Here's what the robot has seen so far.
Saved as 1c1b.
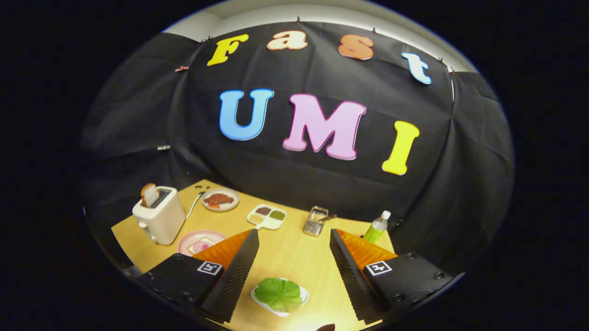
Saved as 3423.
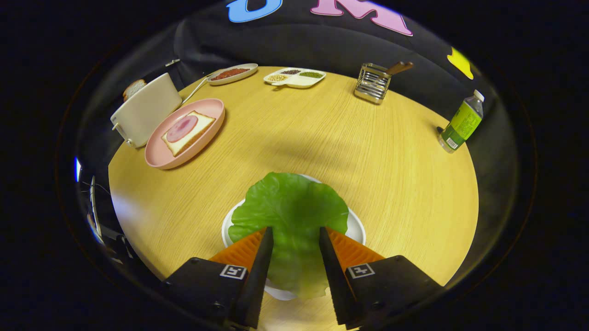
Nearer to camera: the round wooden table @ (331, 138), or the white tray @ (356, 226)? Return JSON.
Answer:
{"result": "white tray"}
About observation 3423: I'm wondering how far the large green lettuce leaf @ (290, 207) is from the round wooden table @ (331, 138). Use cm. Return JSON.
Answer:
{"result_cm": 14.6}
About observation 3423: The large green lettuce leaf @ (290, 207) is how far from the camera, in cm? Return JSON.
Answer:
{"result_cm": 15.6}
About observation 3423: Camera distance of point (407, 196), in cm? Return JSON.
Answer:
{"result_cm": 17.2}
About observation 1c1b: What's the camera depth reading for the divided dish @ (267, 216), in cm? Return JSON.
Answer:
{"result_cm": 63.0}
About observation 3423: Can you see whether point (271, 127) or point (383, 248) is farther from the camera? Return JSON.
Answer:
{"result": "point (271, 127)"}
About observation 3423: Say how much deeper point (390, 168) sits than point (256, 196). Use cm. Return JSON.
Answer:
{"result_cm": 3.6}
